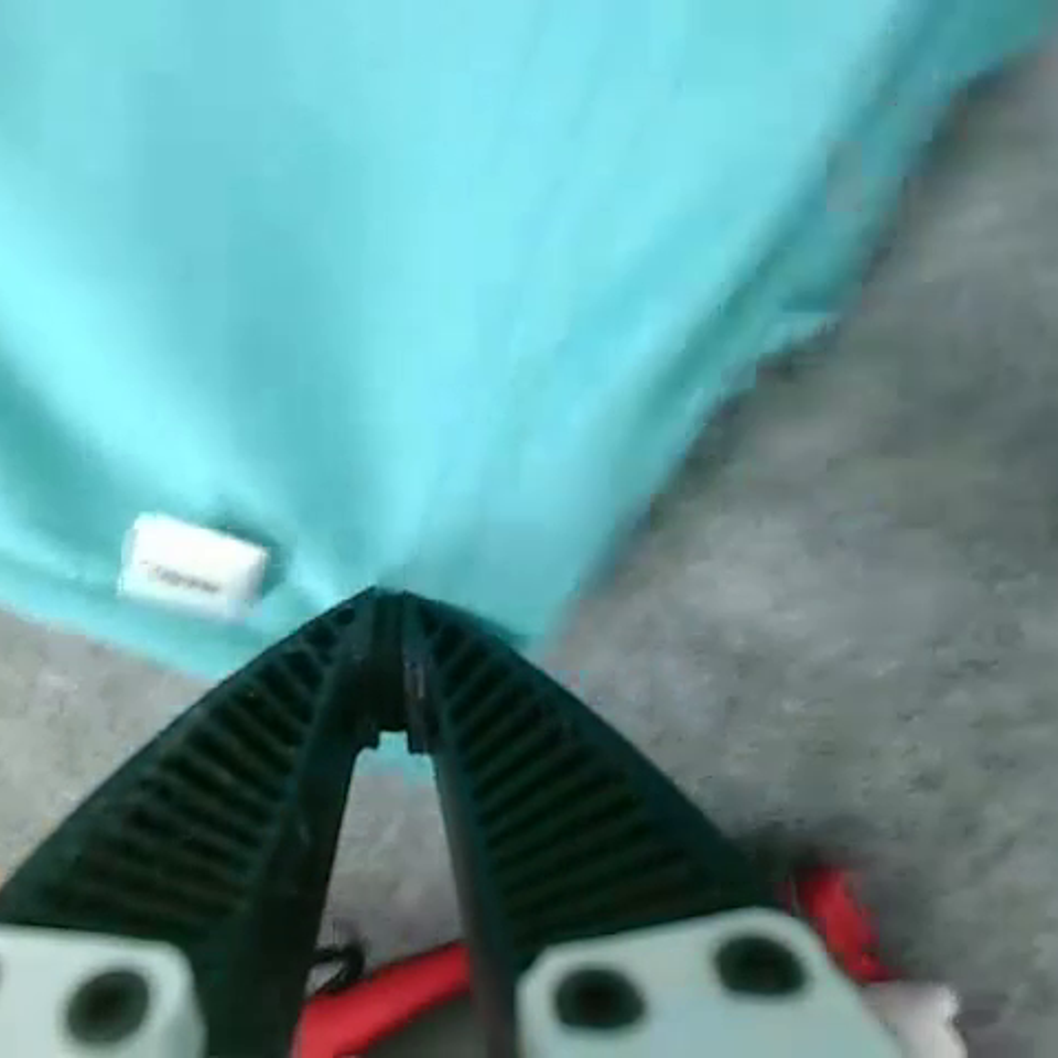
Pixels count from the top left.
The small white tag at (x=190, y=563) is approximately 2.6 centimeters in width.
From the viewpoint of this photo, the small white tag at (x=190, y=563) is 16.2 centimeters away.
